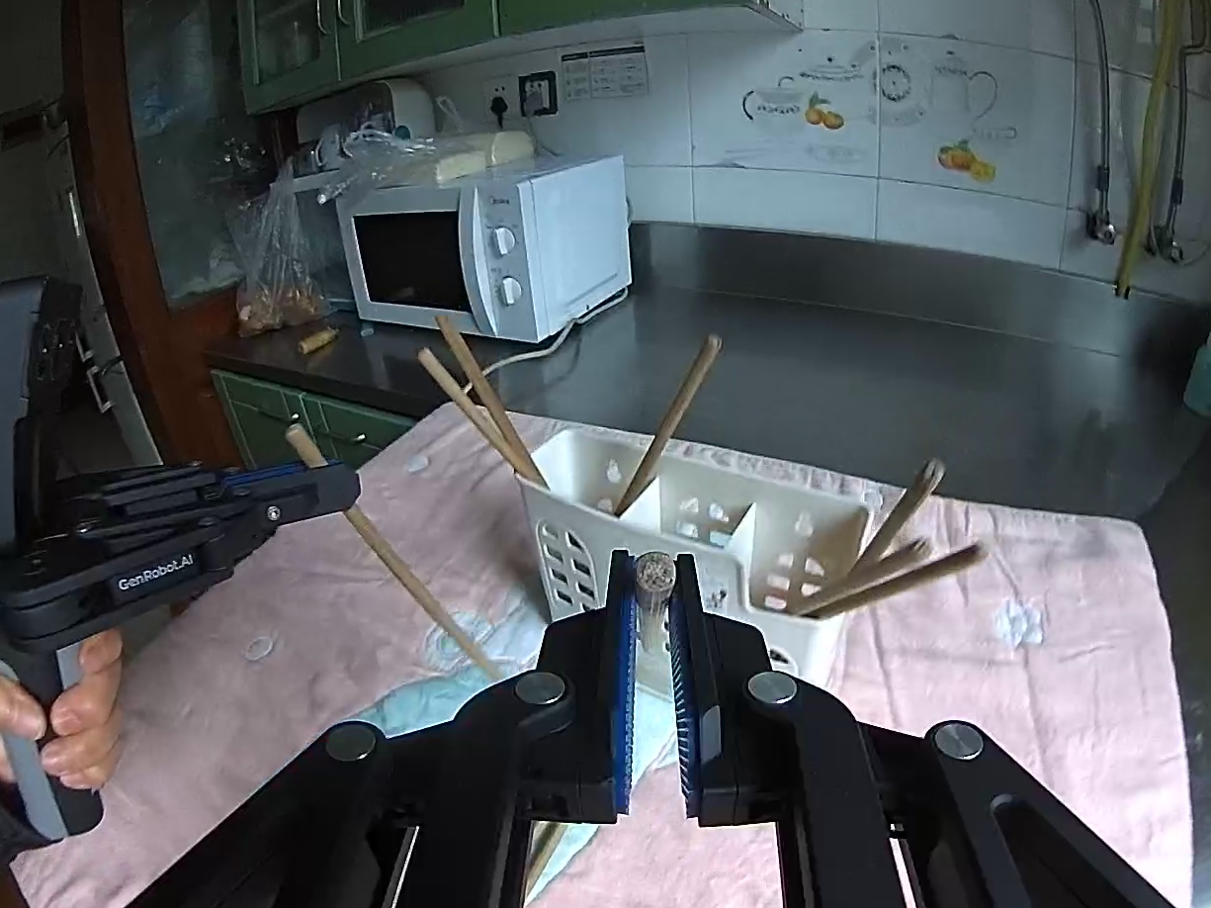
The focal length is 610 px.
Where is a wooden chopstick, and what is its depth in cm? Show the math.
Pixel: (527, 471)
Edge pixels: (419, 353), (543, 487)
Span in the image = sqrt((543 - 419)^2 + (487 - 353)^2) = 183 px
Physical span ≈ 10.3 cm
Depth = focal length * physical span / span in the image = 610 * 10.3 / 183 = 34.3 cm
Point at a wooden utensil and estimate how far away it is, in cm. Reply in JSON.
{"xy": [445, 323], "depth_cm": 30.1}
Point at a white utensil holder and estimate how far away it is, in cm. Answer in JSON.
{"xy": [769, 542], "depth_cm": 33.9}
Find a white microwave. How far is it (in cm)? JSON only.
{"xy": [522, 247], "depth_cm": 81.1}
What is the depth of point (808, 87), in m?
0.867
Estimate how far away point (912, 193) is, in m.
0.881
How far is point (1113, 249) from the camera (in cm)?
75.3
